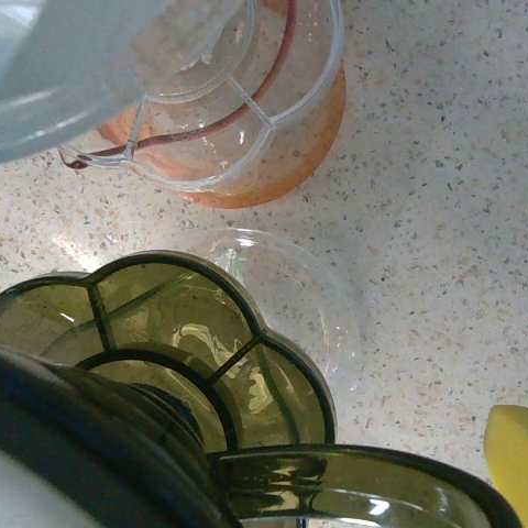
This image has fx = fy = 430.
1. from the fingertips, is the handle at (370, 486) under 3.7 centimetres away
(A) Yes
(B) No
(A)
